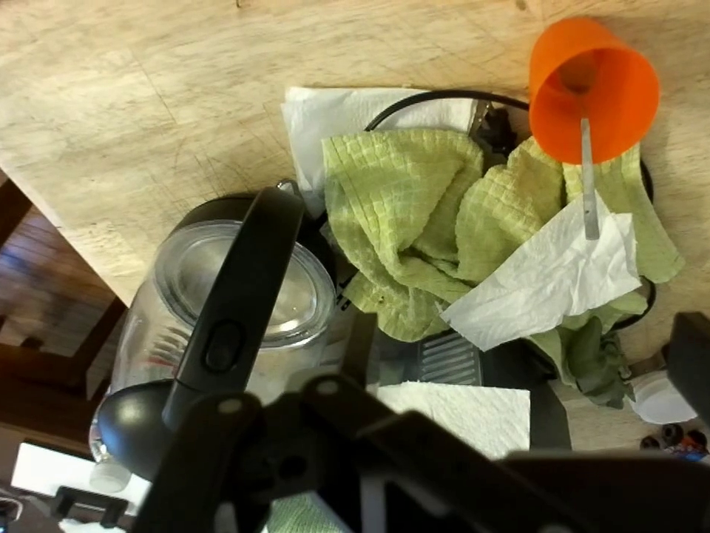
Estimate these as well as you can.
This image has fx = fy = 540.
On screen, is the orange cup positioned down or up compared with the green cloth at (x=430, y=223)?
A) up
B) down
=> A
Quick one: in the image, is the green cloth at (x=430, y=223) right of the white napkin at (x=564, y=275) or left of it?
A) left
B) right
=> A
State whether the green cloth at (x=430, y=223) lies to the right or left of the orange cup as seen in the image.
A) right
B) left
=> B
In this photo, would you say the orange cup is down or up from the white napkin at (x=564, y=275)?
A) down
B) up
=> B
